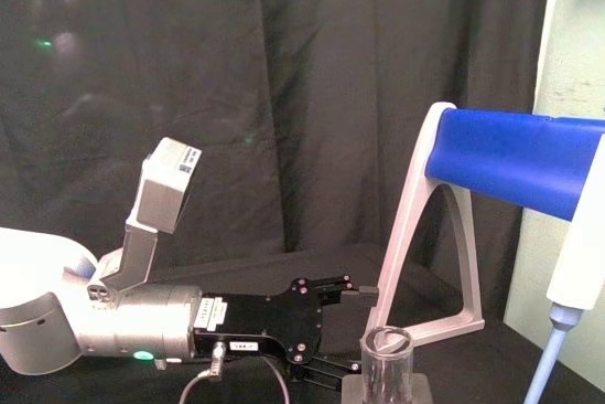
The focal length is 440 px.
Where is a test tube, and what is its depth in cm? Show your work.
Location: (388, 346)
Endpoints: (363, 402), (411, 401)
Apparent size = √((411 − 363)² + (402 − 401)²) = 48 px
True size ≈ 1.6 cm
Depth = focal length × true size ÷ apparent size = 440 × 1.6 ÷ 48 = 14.7 cm
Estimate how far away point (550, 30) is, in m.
0.78
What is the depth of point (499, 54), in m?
0.78
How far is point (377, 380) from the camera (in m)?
0.14
